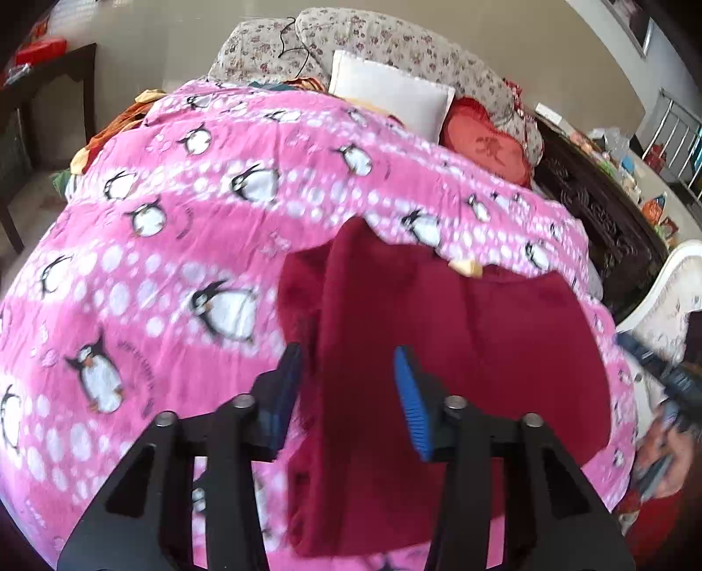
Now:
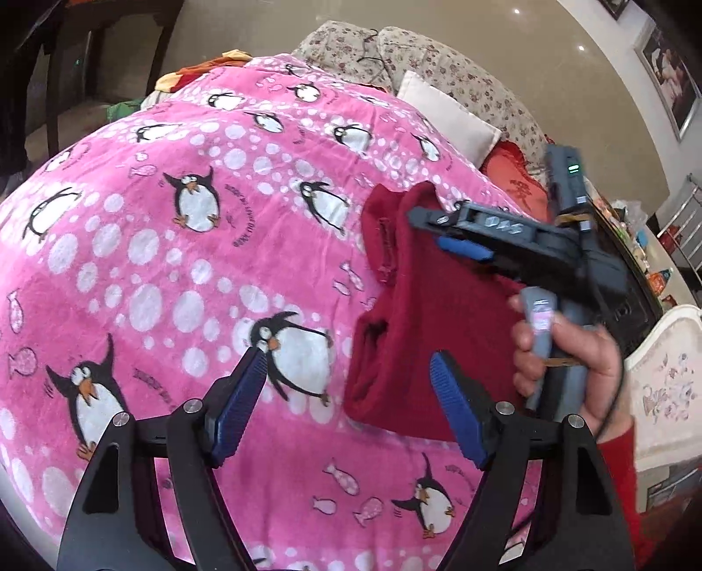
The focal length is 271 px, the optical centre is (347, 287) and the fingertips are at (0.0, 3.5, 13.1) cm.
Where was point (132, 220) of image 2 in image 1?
[62, 420]
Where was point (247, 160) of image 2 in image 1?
[130, 295]
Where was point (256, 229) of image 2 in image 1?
[158, 387]
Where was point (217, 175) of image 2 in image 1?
[107, 332]
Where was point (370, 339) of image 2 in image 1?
[299, 482]
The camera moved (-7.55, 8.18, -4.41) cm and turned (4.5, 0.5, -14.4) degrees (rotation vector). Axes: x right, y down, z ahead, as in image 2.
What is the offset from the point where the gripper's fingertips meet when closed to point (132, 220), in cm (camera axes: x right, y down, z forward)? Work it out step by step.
Match in image 1: (62, 420)
Lens distortion: too large to triangulate
Estimated depth ≈ 11.7 cm
Right of the camera ≈ -12.6 cm
Down from the camera ≈ -3.9 cm
Offset = (right, down, depth) - fingertips = (-12.6, -3.9, 11.7) - (0.0, 3.5, 13.1) = (-12.6, -7.4, -1.4) cm
If I closed now, would that point be between the fingertips? no
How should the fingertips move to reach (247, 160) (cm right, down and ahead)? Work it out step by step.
Match in image 1: (130, 295)
Lens distortion: too large to triangulate
Estimated depth ≈ 19.5 cm
Right of the camera ≈ -8.3 cm
Down from the camera ≈ -10.5 cm
Offset = (right, down, depth) - fingertips = (-8.3, -10.5, 19.5) - (0.0, 3.5, 13.1) = (-8.3, -14.0, 6.4) cm
If I closed now, would that point be between the fingertips? no
